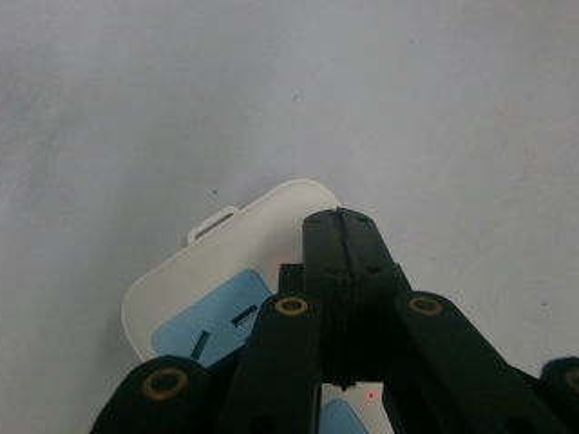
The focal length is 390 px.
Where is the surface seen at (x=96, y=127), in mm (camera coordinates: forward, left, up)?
(152, 74, 34)

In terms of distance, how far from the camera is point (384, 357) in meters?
0.07

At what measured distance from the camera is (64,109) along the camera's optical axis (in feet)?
0.50

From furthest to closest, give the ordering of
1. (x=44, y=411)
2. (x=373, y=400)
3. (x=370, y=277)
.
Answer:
(x=44, y=411), (x=373, y=400), (x=370, y=277)

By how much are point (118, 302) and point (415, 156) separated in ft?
0.40

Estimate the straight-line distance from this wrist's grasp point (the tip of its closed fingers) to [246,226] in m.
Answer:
0.03

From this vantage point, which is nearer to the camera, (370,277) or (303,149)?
(370,277)

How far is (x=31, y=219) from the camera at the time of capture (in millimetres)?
145

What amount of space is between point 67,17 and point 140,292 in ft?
0.41

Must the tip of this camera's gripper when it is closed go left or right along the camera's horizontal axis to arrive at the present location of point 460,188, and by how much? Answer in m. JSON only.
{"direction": "right", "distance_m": 0.053}

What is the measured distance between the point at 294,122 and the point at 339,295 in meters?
0.09

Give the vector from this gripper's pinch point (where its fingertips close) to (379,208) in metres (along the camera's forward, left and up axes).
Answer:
(0.032, -0.021, 0.011)

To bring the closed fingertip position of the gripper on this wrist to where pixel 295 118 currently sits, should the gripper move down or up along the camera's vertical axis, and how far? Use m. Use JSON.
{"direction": "up", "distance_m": 0.046}

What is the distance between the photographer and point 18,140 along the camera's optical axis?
5.94 inches

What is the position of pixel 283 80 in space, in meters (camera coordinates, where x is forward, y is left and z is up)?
(0.155, 0.002, 0.054)

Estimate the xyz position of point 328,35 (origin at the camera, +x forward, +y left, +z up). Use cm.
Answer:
(15.9, -1.6, 7.4)

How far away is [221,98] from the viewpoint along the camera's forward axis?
0.15m

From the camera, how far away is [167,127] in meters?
0.15

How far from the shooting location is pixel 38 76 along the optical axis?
0.511 feet

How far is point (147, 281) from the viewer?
11.2cm

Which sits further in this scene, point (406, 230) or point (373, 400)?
point (406, 230)

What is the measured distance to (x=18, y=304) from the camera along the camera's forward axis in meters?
0.14

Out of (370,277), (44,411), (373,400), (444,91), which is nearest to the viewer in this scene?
(370,277)

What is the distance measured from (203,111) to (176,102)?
1.1 cm

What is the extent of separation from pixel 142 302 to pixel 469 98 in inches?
5.53

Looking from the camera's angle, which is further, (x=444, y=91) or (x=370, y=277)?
(x=444, y=91)

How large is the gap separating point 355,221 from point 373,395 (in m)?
0.05
